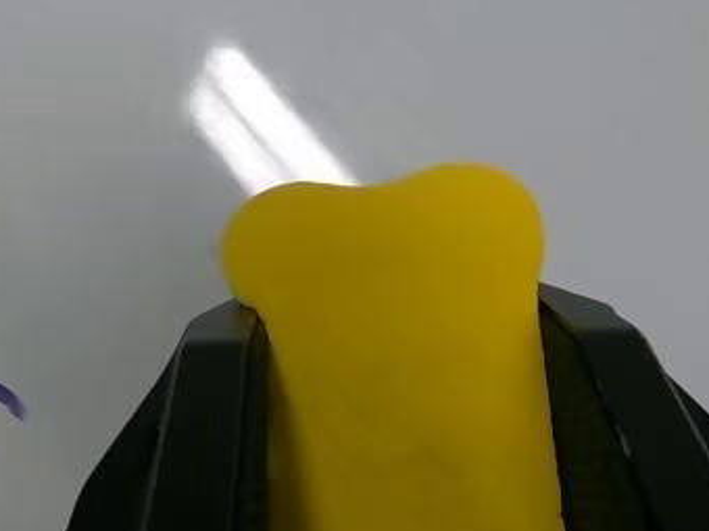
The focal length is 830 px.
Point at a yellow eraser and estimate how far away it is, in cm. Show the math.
Location: (386, 248)
Edge pixels: (291, 478), (552, 448)
Size in the image = √((552 − 291)² + (478 − 448)²) = 263 px
True size ≈ 2.7 cm
Depth = focal length × true size / size in the image = 830 × 2.7 / 263 = 8.5 cm
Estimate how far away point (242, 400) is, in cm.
7.5
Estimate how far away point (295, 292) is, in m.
0.091
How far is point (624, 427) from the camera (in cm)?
6.9
